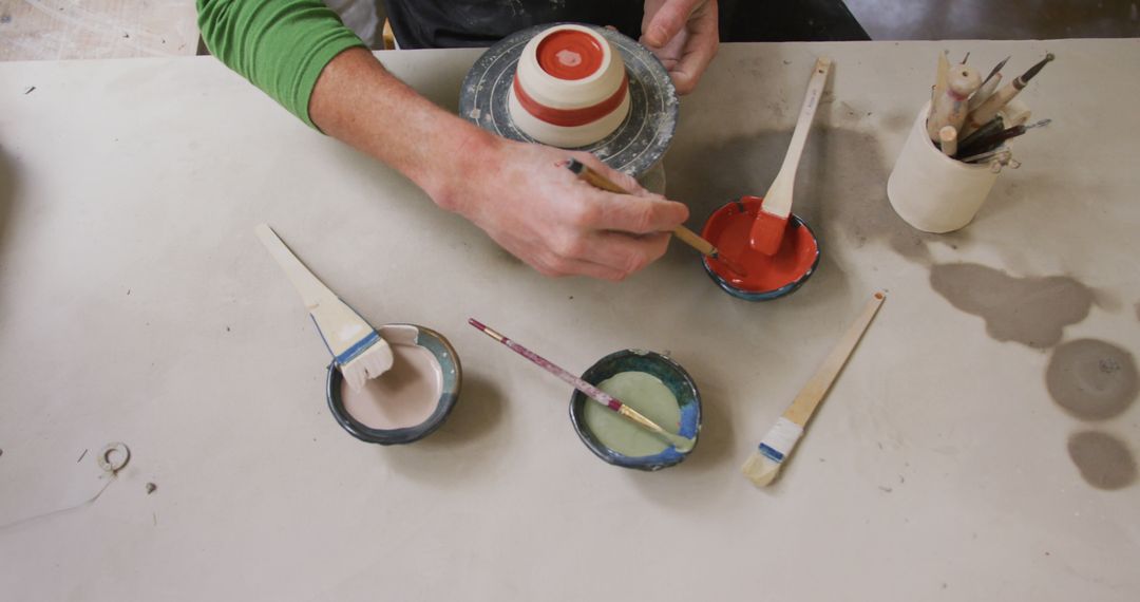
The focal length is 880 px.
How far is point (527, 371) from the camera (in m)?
0.713
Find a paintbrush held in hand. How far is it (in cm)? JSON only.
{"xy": [678, 231], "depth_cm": 67.2}
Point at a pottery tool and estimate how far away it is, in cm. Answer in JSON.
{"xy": [588, 389], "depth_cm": 66.1}
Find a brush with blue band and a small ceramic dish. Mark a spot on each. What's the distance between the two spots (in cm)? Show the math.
Brush with blue band: pixel (805, 403), depth ≈ 67.8 cm
Small ceramic dish: pixel (423, 386), depth ≈ 69.1 cm
Offset in the image plane ≈ 29.5 cm
Depth offset = 69.1 − 67.8 = 1.3 cm
Distance = √(offset in the image plane² + depth offset²) = √(29.5² + 1.3²) = 29.5 cm
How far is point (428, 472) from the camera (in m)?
0.677
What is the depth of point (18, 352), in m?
0.729
